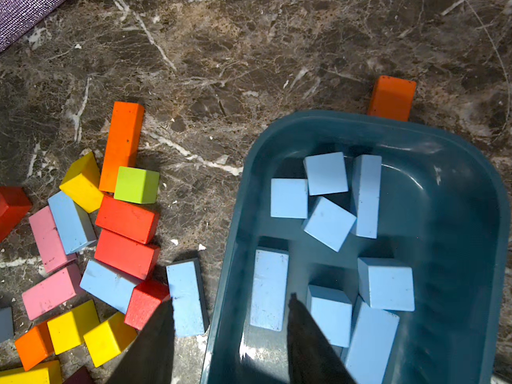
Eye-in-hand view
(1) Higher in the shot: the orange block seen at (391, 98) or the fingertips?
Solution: The orange block seen at (391, 98) is higher in the shot.
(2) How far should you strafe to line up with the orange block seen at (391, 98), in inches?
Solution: Around 5.5 inches right.
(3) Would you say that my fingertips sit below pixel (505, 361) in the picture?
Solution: No.
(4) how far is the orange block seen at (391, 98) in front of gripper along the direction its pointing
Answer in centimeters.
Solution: About 16.5 centimeters, forward only.
